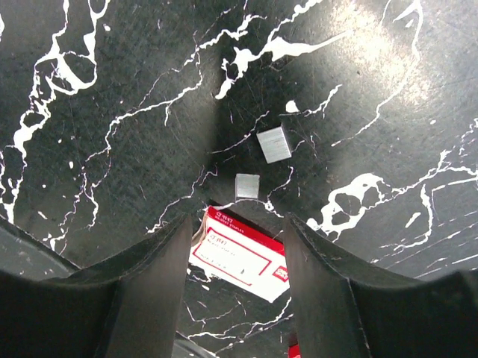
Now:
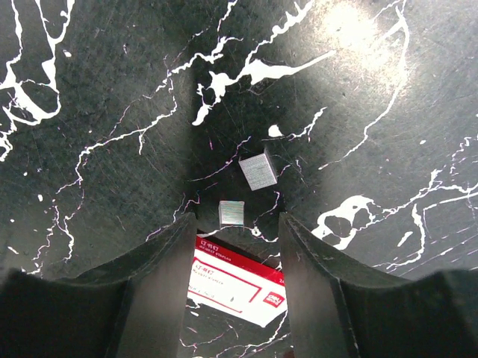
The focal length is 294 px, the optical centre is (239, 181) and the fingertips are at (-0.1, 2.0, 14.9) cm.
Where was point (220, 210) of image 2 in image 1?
[236, 183]
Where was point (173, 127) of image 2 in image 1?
[198, 100]
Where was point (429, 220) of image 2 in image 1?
[437, 201]
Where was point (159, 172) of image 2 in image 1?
[182, 143]
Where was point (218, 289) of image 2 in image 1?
[230, 260]
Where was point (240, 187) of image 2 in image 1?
[257, 160]
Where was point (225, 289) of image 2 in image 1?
[237, 260]
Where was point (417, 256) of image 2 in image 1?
[424, 238]
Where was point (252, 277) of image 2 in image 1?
[262, 250]
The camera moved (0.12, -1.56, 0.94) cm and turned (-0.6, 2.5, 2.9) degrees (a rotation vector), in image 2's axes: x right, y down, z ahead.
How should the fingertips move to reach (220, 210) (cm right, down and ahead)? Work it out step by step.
Same point in image 1: (236, 183)
Lens distortion: small
With the camera's turn undone = (236, 183) rotated by (0.6, -2.5, -2.9) degrees = (223, 180)
Disparity in y = 180 - 210 = -30 px
Pixels from centre = 180 - 181 = -1 px
Depth = (focal length · move down - pixels from centre · move ahead) / disparity = (294 · (-1.56) - (-1) · 0.94) / (-30) = (-458.64 - (-0.94)) / (-30) = -457.7 / (-30) = 15.3 cm
Right of the camera = (x - centre x) · depth / focal length = (220 - 239) · 15.3 / 294 = -1.0 cm
Down from the camera = (y - centre y) · depth / focal length = (210 - 181) · 15.3 / 294 = 1.5 cm
Offset = (right, down, depth) - fingertips = (-1.0, 1.5, 15.3) - (-0.1, 2.0, 14.9) = (-0.9, -0.5, 0.4) cm
Would closing now pinch that exact spot? maybe
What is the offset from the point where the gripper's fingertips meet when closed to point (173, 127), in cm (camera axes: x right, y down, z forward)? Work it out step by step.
Same point in image 1: (198, 100)
Lens distortion: small
With the camera's turn undone = (198, 100) rotated by (0.6, -2.5, -2.9) degrees = (181, 99)
Disparity in y = 99 - 127 = -28 px
Pixels from centre = 99 - 181 = -82 px
Depth = (focal length · move down - pixels from centre · move ahead) / disparity = (294 · (-1.56) - (-82) · 0.94) / (-28) = (-458.64 - (-77.08)) / (-28) = -381.56 / (-28) = 13.6 cm
Right of the camera = (x - centre x) · depth / focal length = (173 - 239) · 13.6 / 294 = -3.1 cm
Down from the camera = (y - centre y) · depth / focal length = (127 - 181) · 13.6 / 294 = -2.5 cm
Offset = (right, down, depth) - fingertips = (-3.1, -2.5, 13.6) - (-0.1, 2.0, 14.9) = (-3.0, -4.5, -1.3) cm
Would closing now pinch that exact spot? no
